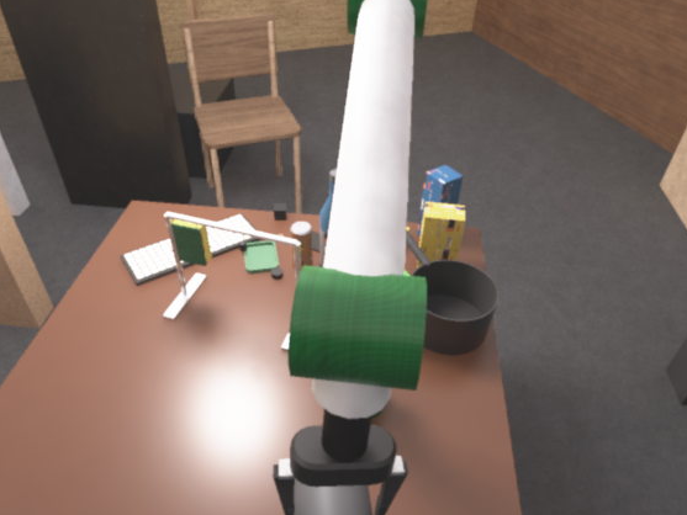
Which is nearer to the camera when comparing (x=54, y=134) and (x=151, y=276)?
(x=151, y=276)

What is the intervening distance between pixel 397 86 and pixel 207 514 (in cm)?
78.1

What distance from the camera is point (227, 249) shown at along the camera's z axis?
1472 millimetres

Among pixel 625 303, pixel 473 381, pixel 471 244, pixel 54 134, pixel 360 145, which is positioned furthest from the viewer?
pixel 54 134

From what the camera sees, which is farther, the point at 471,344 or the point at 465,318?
the point at 465,318

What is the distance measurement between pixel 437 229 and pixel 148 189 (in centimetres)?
177.5

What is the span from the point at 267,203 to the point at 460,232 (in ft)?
5.332

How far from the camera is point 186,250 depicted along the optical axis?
1230 mm

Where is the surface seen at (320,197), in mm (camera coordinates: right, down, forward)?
(-124, -315, 2867)

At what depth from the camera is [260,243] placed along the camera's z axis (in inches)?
58.90

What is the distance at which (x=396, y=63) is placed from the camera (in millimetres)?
591

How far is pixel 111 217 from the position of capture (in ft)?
8.821

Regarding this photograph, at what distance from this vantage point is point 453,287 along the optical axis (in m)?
1.348

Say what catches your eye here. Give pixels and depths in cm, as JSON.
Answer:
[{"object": "can", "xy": [305, 239], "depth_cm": 135.1}, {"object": "sponge", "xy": [191, 243], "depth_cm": 121.0}, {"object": "pot", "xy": [454, 301], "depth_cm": 135.3}, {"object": "tray", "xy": [260, 256], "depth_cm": 146.6}]

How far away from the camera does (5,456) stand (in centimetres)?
100.8

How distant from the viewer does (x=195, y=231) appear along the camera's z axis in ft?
3.880

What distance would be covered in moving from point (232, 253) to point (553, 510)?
3.973 feet

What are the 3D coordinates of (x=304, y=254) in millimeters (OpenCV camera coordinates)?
(-100, -8, 1380)
